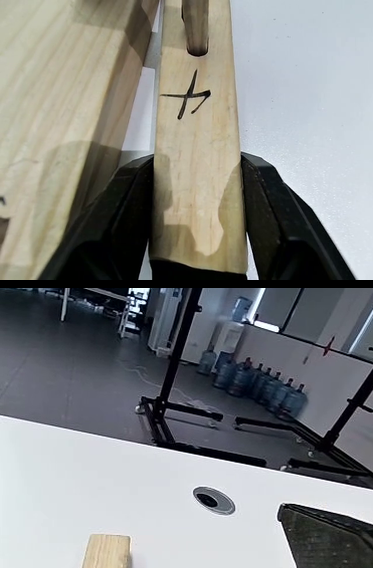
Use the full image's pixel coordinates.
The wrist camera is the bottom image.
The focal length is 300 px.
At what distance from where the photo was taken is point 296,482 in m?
0.53

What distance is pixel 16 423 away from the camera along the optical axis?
394 mm

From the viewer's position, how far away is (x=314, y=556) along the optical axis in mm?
83

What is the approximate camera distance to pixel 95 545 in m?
0.22

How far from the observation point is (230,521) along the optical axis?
361 mm

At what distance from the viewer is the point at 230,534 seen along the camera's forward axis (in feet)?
1.11

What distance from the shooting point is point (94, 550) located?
21.9 centimetres

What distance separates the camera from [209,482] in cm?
43.0

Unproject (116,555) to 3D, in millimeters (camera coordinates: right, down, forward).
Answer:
(-53, 98, 219)

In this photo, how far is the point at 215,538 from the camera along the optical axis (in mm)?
322

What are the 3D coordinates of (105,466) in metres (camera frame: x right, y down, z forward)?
(-0.103, 0.047, 0.377)
